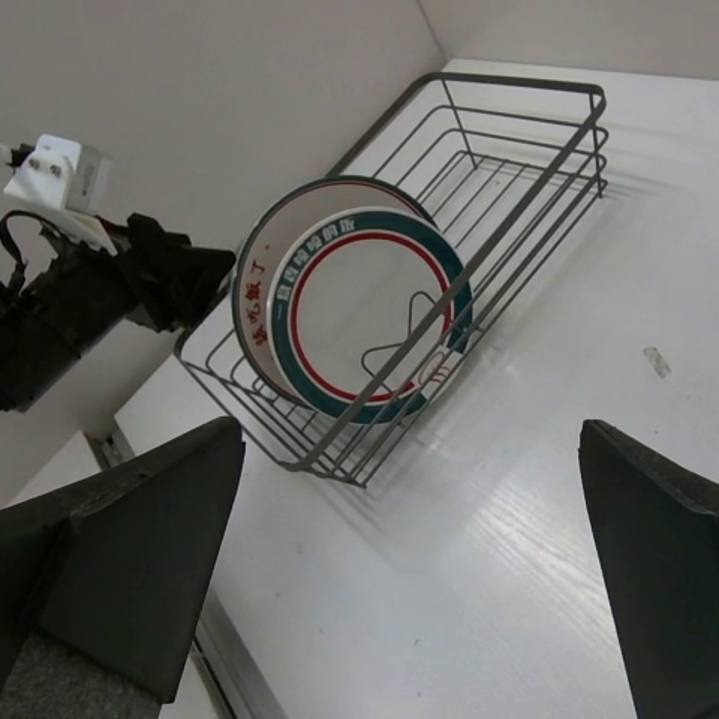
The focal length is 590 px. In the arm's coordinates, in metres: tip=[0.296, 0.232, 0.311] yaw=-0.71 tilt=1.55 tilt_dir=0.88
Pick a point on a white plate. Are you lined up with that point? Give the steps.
White plate: pixel (316, 201)
Going straight down, the gripper lands at: (636, 660)
Gap right in the picture ≈ -0.145 m
Gap up in the picture ≈ 0.300 m
Picture right, in the arm's axes = (cos(yaw), sin(yaw)) = (cos(-0.71), sin(-0.71)) = (0.758, -0.652)
Picture up, in the arm's axes = (-sin(yaw), cos(yaw)) = (0.652, 0.758)
Move = gap right × picture right + gap up × picture up = -0.145 × (0.758, -0.652) + 0.300 × (0.652, 0.758) = (0.086, 0.322) m
Target = tip + move = (0.296, 0.232) + (0.086, 0.322) = (0.382, 0.554) m
Distance to move = √(0.086² + 0.322²) = 0.333 m
Lined up (within 0.02 m)? 0.333 ≥ 0.02, so no
